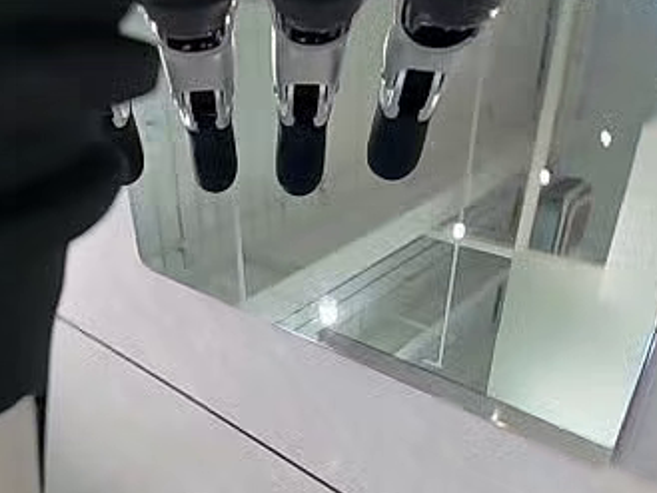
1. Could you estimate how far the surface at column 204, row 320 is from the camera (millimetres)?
About 835 millimetres
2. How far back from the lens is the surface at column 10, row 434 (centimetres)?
About 6.4 centimetres
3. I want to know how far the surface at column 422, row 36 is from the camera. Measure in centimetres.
About 14.3 centimetres
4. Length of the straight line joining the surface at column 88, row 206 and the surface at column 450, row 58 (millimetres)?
About 110 millimetres
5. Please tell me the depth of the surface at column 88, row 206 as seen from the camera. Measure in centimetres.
About 6.3 centimetres
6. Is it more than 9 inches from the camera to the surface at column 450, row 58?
No
